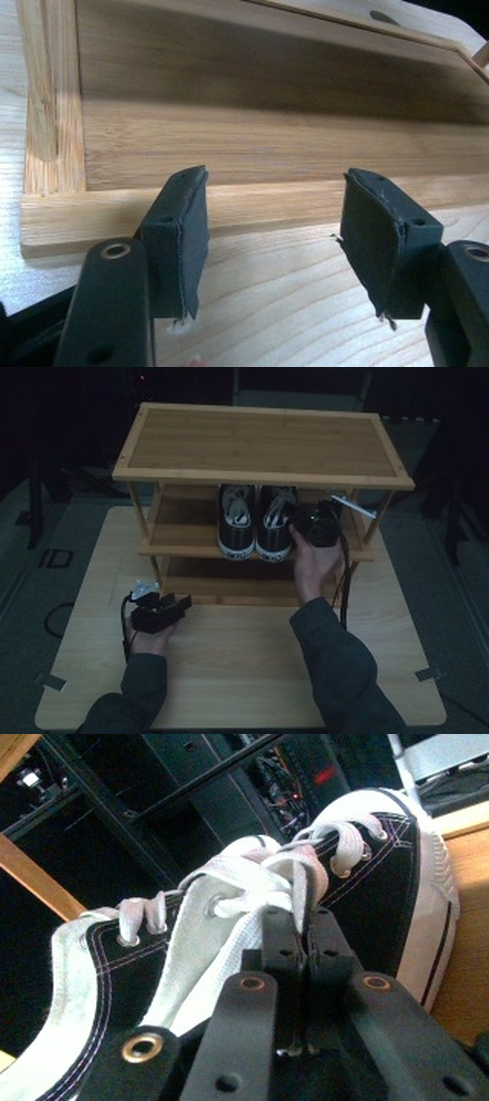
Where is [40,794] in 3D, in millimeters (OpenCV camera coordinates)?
(-646, -391, 1079)

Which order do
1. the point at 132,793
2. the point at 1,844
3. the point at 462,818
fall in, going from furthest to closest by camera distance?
the point at 132,793 > the point at 1,844 > the point at 462,818

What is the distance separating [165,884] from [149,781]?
0.409 metres

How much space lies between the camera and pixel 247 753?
1155 mm

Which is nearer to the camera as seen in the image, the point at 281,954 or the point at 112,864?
the point at 281,954

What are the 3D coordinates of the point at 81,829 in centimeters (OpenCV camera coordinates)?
(-54.2, -29.4, 113.2)

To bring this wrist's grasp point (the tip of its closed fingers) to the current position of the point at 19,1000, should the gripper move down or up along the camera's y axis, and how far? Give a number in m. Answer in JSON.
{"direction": "down", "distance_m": 0.206}

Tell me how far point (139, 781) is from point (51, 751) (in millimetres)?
295

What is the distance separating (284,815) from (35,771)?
90.0cm

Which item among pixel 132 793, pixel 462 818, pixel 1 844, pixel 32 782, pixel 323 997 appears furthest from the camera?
pixel 132 793

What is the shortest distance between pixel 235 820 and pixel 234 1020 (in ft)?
4.456

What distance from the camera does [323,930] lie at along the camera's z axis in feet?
0.298

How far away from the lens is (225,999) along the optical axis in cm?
6.8

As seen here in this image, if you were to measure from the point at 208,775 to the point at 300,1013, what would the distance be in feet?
4.079

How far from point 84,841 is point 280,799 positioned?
0.797 m

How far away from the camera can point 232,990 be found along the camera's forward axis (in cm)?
7.1

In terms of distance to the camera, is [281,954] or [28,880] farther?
[28,880]

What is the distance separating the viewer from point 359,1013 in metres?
0.066

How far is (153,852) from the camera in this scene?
126.6cm

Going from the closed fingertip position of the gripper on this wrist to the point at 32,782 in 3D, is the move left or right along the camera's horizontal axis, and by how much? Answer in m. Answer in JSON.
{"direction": "left", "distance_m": 0.684}

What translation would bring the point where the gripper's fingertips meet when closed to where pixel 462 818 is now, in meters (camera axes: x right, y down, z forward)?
(0.110, -0.063, 0.071)

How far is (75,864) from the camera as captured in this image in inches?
42.81

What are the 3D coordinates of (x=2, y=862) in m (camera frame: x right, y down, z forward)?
(-0.200, -0.045, 0.283)

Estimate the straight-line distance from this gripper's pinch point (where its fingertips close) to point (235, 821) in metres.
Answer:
1.313

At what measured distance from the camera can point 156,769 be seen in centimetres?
132.8

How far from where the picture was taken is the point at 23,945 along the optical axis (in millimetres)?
900

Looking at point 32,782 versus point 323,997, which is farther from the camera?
point 32,782
